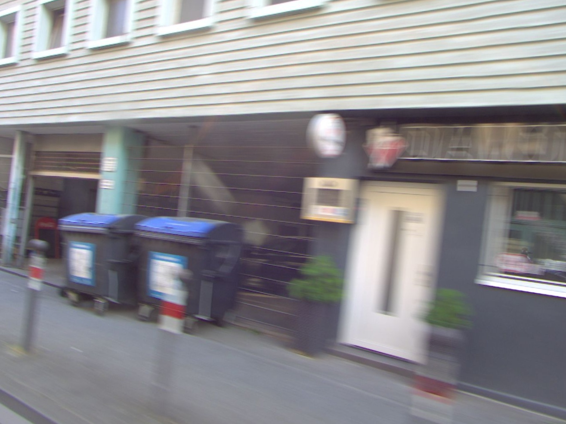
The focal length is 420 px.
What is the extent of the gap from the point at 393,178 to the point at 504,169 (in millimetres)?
1204

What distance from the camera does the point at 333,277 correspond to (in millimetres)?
5256

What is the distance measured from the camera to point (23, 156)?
10.2 meters

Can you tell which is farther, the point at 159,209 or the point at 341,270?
the point at 159,209

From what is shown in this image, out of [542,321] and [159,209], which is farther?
[159,209]

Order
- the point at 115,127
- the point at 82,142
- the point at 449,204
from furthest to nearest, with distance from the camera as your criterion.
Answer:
1. the point at 82,142
2. the point at 115,127
3. the point at 449,204

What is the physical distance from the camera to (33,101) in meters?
9.14

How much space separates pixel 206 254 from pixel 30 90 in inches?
256

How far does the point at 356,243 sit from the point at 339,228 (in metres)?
0.45

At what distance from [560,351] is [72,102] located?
28.3 feet

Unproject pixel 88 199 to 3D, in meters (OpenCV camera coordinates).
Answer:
(-7.21, -0.41, 16.23)

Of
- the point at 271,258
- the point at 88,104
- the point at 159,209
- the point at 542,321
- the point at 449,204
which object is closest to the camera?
the point at 542,321

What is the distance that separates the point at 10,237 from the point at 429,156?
31.5 ft

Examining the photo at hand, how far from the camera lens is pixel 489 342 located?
430cm

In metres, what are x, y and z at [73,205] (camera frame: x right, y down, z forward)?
(-7.52, -0.19, 15.79)

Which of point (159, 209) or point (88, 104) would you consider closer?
point (88, 104)

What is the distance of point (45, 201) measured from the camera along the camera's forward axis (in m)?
12.7

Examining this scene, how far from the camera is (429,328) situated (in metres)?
4.28

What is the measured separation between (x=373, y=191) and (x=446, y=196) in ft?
3.28

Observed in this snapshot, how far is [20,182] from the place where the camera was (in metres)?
10.2

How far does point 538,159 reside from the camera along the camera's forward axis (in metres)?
4.17

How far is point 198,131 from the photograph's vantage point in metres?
6.93

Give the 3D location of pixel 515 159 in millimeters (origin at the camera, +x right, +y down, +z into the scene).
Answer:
(2367, -509, 4244)
